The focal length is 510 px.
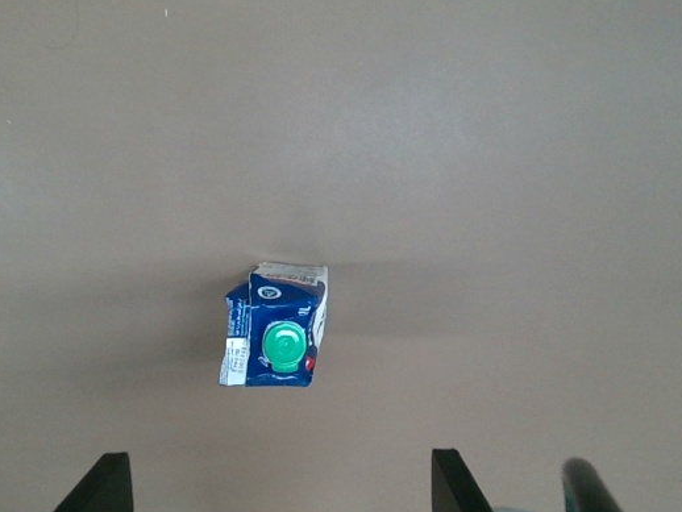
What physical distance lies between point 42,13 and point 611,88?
0.596 meters

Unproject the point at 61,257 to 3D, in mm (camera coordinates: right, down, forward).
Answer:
(-311, 1, 549)

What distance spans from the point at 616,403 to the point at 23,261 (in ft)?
2.290

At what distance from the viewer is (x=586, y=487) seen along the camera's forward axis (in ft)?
0.495

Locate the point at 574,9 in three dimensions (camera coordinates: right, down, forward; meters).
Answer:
(0.238, -0.251, 0.537)

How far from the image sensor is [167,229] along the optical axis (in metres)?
0.550

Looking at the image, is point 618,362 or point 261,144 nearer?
point 261,144

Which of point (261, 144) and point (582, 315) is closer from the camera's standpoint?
point (261, 144)

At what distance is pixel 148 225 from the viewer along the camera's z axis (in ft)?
1.800

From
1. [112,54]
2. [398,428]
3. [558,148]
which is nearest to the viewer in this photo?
[112,54]

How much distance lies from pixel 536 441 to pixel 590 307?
0.557ft

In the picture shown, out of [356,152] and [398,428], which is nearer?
[356,152]

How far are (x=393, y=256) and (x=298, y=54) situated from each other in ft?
0.769

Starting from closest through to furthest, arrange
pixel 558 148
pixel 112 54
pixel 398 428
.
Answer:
pixel 112 54
pixel 558 148
pixel 398 428

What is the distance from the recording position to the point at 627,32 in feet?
1.781

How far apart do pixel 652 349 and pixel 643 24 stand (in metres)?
0.352

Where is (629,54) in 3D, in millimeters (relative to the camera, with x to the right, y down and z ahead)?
(298, -208, 546)

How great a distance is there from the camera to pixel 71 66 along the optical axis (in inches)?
20.56

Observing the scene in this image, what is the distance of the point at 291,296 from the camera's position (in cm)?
38.6

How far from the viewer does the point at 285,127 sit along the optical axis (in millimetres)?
541

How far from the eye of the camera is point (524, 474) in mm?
608

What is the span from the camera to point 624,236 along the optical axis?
57.3cm

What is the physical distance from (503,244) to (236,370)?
1.106 feet
